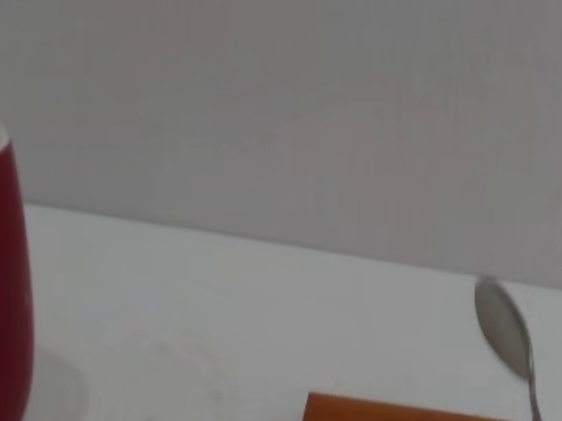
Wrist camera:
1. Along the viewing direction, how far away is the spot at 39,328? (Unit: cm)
34.0 centimetres
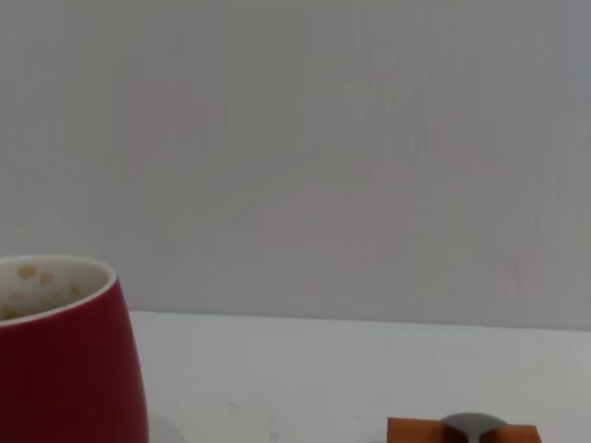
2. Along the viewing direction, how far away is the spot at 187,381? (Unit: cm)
36.7 centimetres
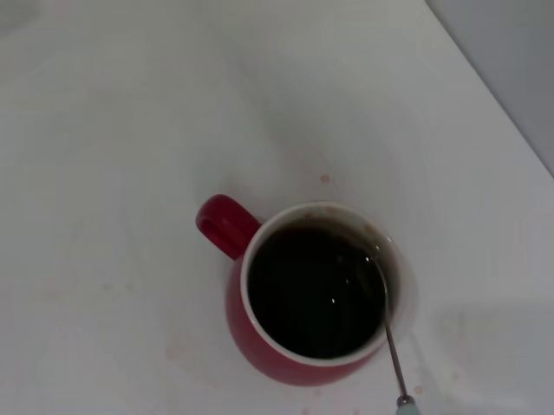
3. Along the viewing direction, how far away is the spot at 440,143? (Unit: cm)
37.3 centimetres
